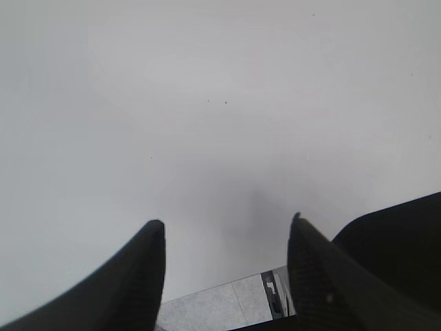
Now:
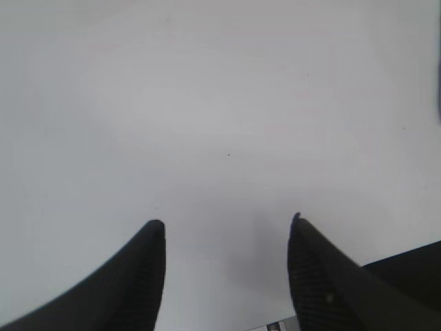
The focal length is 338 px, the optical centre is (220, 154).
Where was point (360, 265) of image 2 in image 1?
[358, 215]
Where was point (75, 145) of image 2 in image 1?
[63, 91]
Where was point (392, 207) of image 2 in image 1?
[394, 158]
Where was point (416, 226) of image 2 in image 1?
[417, 177]
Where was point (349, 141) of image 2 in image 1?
[354, 88]
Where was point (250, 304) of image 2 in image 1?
[247, 253]
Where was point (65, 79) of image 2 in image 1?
[49, 19]
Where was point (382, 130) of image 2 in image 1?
[388, 77]
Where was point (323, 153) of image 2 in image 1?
[326, 101]
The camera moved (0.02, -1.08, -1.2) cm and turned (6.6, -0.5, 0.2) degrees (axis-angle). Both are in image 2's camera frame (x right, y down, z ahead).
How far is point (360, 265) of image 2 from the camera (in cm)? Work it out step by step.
Same point in image 1: (358, 215)
Lens distortion: small
Without the rotation = (358, 215) rotated by (-6.6, 0.5, -0.2) degrees = (366, 256)
Parallax in y = 256 − 265 = -9 px, too small to triangulate
Depth by eye ≈ 30.5 cm
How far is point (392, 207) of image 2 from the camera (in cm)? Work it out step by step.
Same point in image 1: (394, 158)
Lens distortion: small
Without the rotation = (394, 158) rotated by (-6.6, 0.5, -0.2) degrees = (399, 197)
Parallax in y = 197 − 207 = -10 px
Pixels from centre = 197 − 154 = 43 px
Depth = (focal length × move down − pixels from centre × move ahead) ÷ parallax = (338 × (-1.08) − 43 × (-1.2)) ÷ (-10) = (-365.04 − (-51.6)) ÷ (-10) = -313.44 ÷ (-10) = 31.3 cm
